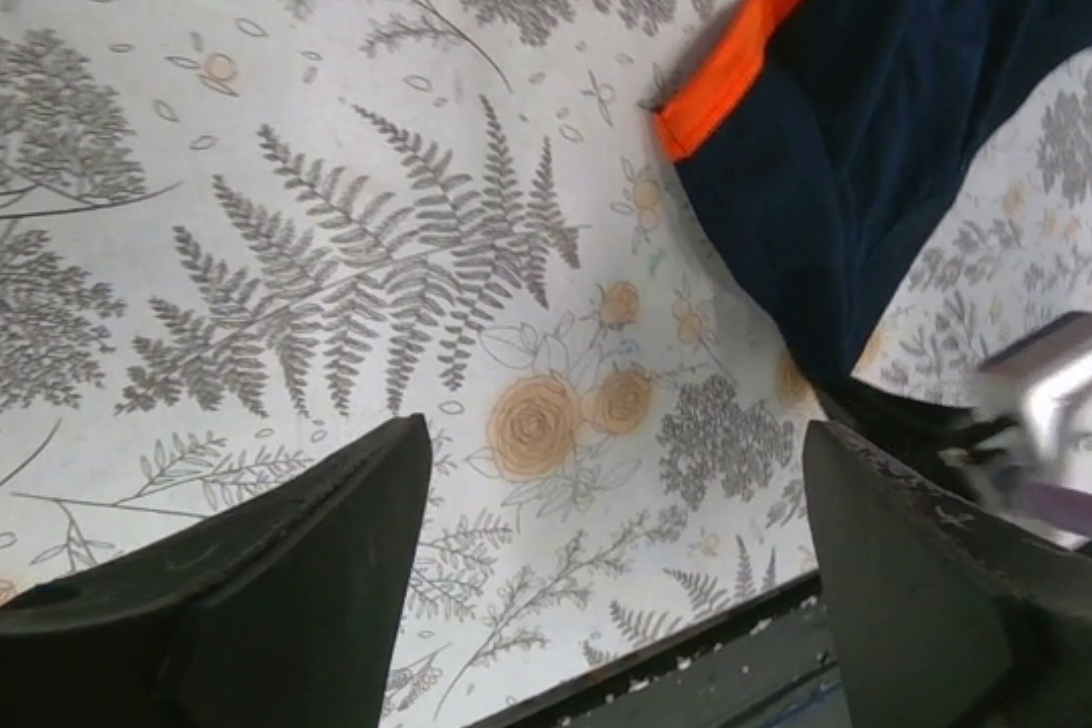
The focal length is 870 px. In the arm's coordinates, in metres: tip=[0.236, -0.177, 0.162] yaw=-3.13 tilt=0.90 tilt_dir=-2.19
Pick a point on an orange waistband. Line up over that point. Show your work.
Orange waistband: pixel (722, 79)
Spot straight below the gripper: (318, 309)
Gap right in the picture ~ 0.150 m
Gap up in the picture ~ 0.076 m
Picture right, in the arm's axes = (cos(yaw), sin(yaw)) = (cos(-3.13), sin(-3.13)) = (-1.000, -0.012)
Picture up, in the arm's axes = (-sin(yaw), cos(yaw)) = (0.012, -1.000)
Move = gap right * picture right + gap up * picture up = 0.150 * (-1.000, -0.012) + 0.076 * (0.012, -1.000) = (-0.149, -0.078) m
Target = tip + move = (0.236, -0.177) + (-0.149, -0.078) = (0.087, -0.255) m
Distance to move = sqrt((-0.149)**2 + (-0.078)**2) = 0.168 m
Lined up to begin with (within 0.02 m)? 0.168 >= 0.02, so no
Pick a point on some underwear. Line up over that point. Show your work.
Underwear: pixel (925, 3)
Spot straight below the gripper: (318, 309)
Gap right in the picture ~ 0.273 m
Gap up in the picture ~ 0.118 m
Picture right, in the arm's axes = (cos(yaw), sin(yaw)) = (cos(-3.13), sin(-3.13)) = (-1.000, -0.012)
Picture up, in the arm's axes = (-sin(yaw), cos(yaw)) = (0.012, -1.000)
Move = gap right * picture right + gap up * picture up = 0.273 * (-1.000, -0.012) + 0.118 * (0.012, -1.000) = (-0.272, -0.121) m
Target = tip + move = (0.236, -0.177) + (-0.272, -0.121) = (-0.036, -0.298) m
Distance to move = sqrt((-0.272)**2 + (-0.121)**2) = 0.298 m
Lined up to begin with (within 0.02 m)? 0.298 >= 0.02, so no
